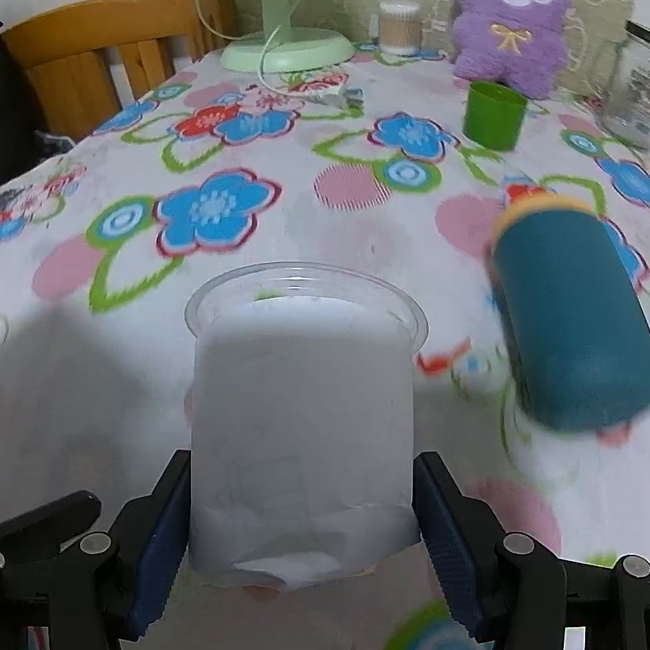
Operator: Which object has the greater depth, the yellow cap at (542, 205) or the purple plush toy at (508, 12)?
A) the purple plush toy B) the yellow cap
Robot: A) the purple plush toy
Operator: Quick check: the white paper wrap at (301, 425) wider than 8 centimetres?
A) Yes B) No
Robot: B) No
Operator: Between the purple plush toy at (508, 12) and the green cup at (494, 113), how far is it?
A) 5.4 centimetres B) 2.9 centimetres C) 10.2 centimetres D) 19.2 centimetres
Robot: D) 19.2 centimetres
